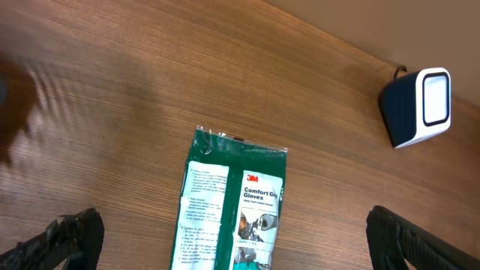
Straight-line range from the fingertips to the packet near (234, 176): 8.7 inches.
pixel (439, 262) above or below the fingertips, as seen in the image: Below.
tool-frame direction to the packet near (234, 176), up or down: Down.
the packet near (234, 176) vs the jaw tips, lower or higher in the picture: Higher.
